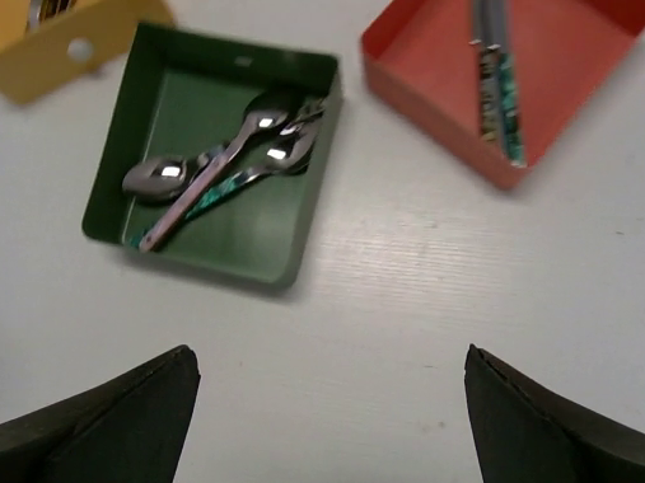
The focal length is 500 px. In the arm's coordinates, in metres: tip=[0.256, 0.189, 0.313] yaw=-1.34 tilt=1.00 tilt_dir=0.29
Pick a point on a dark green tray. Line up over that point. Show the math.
Dark green tray: at (167, 113)
Going straight down, the gripper lands at: (374, 360)
Error right in the image ≈ -0.204 m
Error up in the image ≈ 0.240 m
Image right, in the arm's axes = (cos(yaw), sin(yaw)) = (cos(-1.34), sin(-1.34)) = (0.229, -0.973)
Image up, in the arm's axes = (-sin(yaw), cos(yaw)) = (0.973, 0.229)
Move = error right · image right + error up · image up = -0.204 · (0.229, -0.973) + 0.240 · (0.973, 0.229) = (0.187, 0.253) m
New position = tip + move = (0.256, 0.189) + (0.187, 0.253) = (0.443, 0.442) m
Distance to move = √(0.187² + 0.253²) = 0.315 m
Lined up to begin with (within 0.02 m)? 0.315 ≥ 0.02, so no
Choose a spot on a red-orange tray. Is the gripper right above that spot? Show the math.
Red-orange tray: at (421, 62)
Going straight down, the gripper lands at: (374, 360)
Error right in the image ≈ 0.045 m
Error up in the image ≈ 0.281 m
Image right, in the arm's axes = (cos(yaw), sin(yaw)) = (cos(-1.34), sin(-1.34)) = (0.229, -0.973)
Image up, in the arm's axes = (-sin(yaw), cos(yaw)) = (0.973, 0.229)
Move = error right · image right + error up · image up = 0.045 · (0.229, -0.973) + 0.281 · (0.973, 0.229) = (0.284, 0.021) m
New position = tip + move = (0.256, 0.189) + (0.284, 0.021) = (0.540, 0.210) m
Distance to move = √(0.284² + 0.021²) = 0.285 m
Lined up (within 0.02 m)? 0.285 ≥ 0.02, so no
